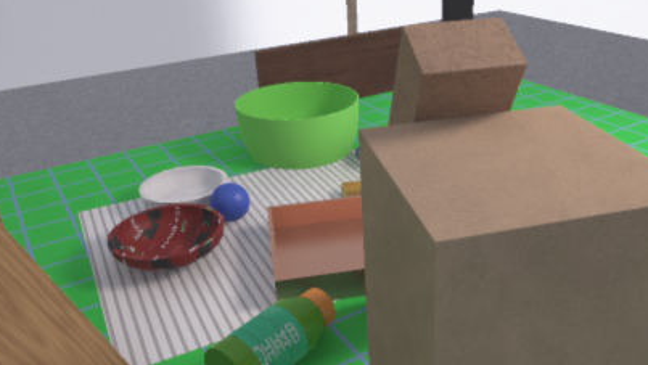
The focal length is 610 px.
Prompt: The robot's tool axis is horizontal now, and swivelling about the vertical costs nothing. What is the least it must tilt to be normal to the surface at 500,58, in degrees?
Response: 61

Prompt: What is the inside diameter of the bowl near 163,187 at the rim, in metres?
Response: 0.082

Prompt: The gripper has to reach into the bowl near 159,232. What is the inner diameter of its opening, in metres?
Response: 0.092

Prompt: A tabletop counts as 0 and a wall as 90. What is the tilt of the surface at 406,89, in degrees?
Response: 90

